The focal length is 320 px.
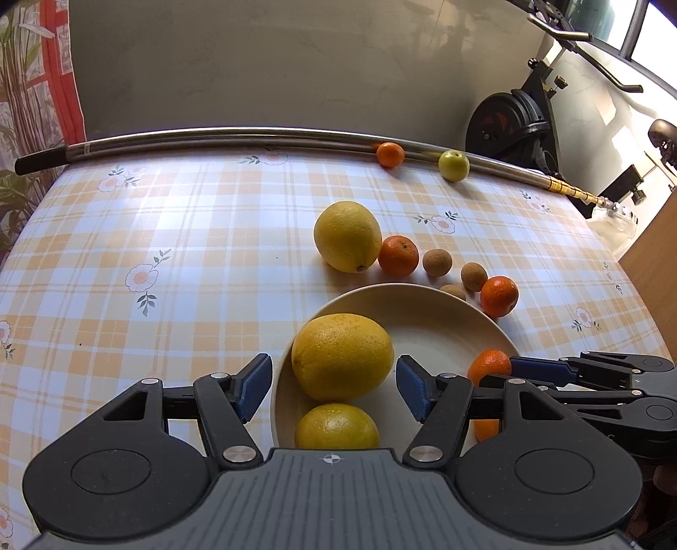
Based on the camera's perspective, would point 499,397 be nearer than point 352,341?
Yes

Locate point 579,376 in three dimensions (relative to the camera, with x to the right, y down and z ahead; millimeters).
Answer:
(176, 65, 170)

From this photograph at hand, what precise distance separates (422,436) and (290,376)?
13.0 centimetres

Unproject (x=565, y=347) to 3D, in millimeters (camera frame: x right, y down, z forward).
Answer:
(248, 66, 268)

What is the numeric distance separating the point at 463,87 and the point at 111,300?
5.306ft

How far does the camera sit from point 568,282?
0.34m

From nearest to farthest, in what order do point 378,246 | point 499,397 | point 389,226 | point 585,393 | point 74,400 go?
point 499,397, point 585,393, point 74,400, point 378,246, point 389,226

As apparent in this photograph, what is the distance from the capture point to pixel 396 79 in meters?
1.18

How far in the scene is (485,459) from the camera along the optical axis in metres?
0.05

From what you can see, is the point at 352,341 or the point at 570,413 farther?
the point at 352,341

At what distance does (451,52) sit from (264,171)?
1316mm

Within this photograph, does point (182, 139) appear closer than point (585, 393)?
No

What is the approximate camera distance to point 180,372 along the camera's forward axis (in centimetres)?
19.7

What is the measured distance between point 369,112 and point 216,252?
1321 millimetres

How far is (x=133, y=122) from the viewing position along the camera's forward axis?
3.598 ft

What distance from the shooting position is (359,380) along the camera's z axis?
0.566ft

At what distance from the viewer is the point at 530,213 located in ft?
1.39

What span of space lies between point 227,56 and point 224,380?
137.0cm

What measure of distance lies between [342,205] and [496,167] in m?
0.37

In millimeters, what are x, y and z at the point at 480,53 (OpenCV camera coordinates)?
(690, -1089, 1066)

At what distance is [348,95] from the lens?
122.5cm

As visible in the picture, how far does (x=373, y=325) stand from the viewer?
0.19 metres

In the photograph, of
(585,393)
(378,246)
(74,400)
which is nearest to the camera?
(585,393)
